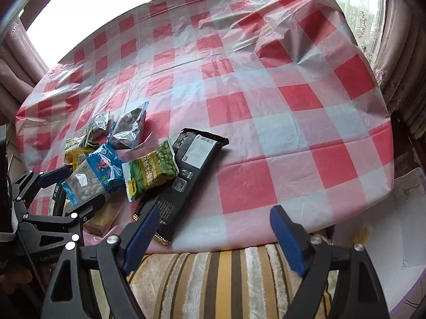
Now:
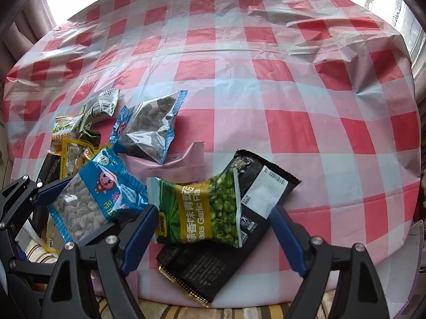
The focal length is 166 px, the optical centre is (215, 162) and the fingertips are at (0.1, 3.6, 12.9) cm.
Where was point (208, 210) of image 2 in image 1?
[156, 160]
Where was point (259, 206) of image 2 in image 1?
[194, 160]
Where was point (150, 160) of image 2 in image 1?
[128, 148]
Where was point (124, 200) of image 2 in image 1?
[114, 175]
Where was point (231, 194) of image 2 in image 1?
[168, 151]
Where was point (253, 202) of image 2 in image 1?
[190, 158]
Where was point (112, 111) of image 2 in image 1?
[105, 126]
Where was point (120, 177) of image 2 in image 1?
[113, 161]
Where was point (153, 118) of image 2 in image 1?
[129, 123]
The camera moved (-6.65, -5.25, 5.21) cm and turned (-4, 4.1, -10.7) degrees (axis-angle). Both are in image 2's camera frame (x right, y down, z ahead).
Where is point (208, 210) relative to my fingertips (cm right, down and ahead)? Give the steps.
In image 1: (156, 160)
Lens distortion: small
Corrected for the turn = (156, 160) rotated by (4, -4.1, 10.7) degrees = (144, 136)
Shift in y = 136 - 210 = -74 px
Pixels from centre = 136 - 162 = -26 px
Depth = (focal length * move down - pixels from centre * move ahead) / shift = (166 * (-5.25) - (-26) * 5.21) / (-74) = (-871.5 - (-135.46)) / (-74) = -736.04 / (-74) = 9.9 cm
Right of the camera = (x - centre x) * depth / focal length = (208 - 215) * 9.9 / 166 = -0.4 cm
Down from the camera = (y - centre y) * depth / focal length = (210 - 162) * 9.9 / 166 = 2.9 cm
From the fingertips = (right, down, depth) - fingertips = (-0.4, 2.9, 9.9) - (0.1, 3.6, 12.9) = (-0.5, -0.7, -3.0) cm
If I closed now, would that point be between the fingertips? maybe
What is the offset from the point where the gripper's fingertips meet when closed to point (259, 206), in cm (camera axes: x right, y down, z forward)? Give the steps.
In image 1: (194, 160)
Lens distortion: small
Corrected for the turn = (194, 160) rotated by (4, -4.1, 10.7) degrees = (184, 143)
Shift in x = 184 - 259 = -75 px
Pixels from centre = 184 - 215 = -31 px
Depth = (focal length * move right - pixels from centre * move ahead) / shift = (166 * (-6.65) - (-31) * 5.21) / (-75) = (-1103.9 - (-161.51)) / (-75) = -942.39 / (-75) = 12.6 cm
Right of the camera: about 3.5 cm
Down from the camera: about 3.5 cm
From the fingertips = (right, down, depth) - fingertips = (3.5, 3.5, 12.6) - (0.1, 3.6, 12.9) = (3.4, -0.1, -0.3) cm
If I closed now, would that point be between the fingertips? maybe
